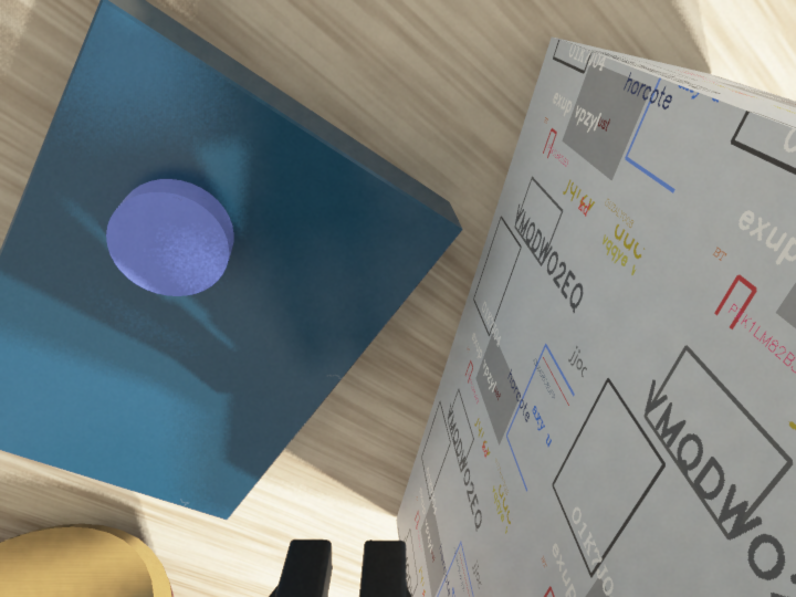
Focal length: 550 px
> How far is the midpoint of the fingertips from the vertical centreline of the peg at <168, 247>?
about 6.5 centimeters
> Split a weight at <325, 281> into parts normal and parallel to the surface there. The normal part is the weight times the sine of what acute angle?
about 90°
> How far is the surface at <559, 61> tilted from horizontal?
about 90°
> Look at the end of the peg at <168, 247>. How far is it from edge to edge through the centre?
about 2.1 centimeters
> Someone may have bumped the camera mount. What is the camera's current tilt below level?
about 57°
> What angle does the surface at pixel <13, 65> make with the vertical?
about 90°
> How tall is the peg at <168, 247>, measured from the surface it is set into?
about 0.6 centimeters
